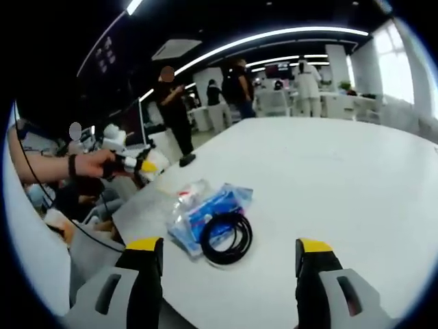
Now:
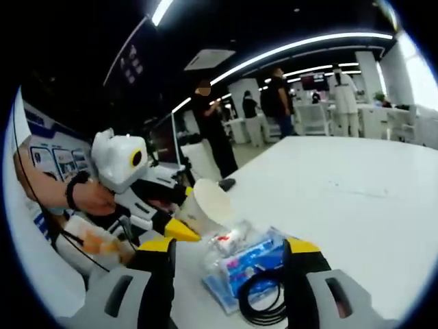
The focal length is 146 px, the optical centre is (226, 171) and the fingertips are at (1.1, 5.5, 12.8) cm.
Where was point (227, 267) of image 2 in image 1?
[189, 218]
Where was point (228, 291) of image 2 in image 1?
[192, 238]
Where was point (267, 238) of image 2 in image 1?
[221, 190]
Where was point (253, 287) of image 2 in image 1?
[212, 231]
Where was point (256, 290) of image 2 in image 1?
[215, 234]
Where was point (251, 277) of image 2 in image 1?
[209, 221]
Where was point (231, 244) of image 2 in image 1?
[191, 197]
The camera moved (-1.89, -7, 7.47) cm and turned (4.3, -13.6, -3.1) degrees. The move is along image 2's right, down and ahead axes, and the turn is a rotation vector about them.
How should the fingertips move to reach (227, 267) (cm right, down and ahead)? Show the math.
Match in image 1: (189, 218)
Lens distortion: too large to triangulate
Depth ≈ 25.1 cm
Right of the camera ≈ 0.3 cm
Down from the camera ≈ 19.5 cm
From the fingertips = (right, down, depth) − fingertips = (0.3, 19.5, 25.1) − (1.1, 5.5, 12.8) = (-0.8, 14.0, 12.3) cm
Is that point where the fingertips would close? no
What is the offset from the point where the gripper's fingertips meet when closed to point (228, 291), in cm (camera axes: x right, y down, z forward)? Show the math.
Match in image 1: (192, 238)
Lens distortion: too large to triangulate
Depth ≈ 21.4 cm
Right of the camera ≈ 0.6 cm
Down from the camera ≈ 23.5 cm
From the fingertips = (right, down, depth) − fingertips = (0.6, 23.5, 21.4) − (1.1, 5.5, 12.8) = (-0.5, 18.0, 8.6) cm
Is that point where the fingertips would close? no
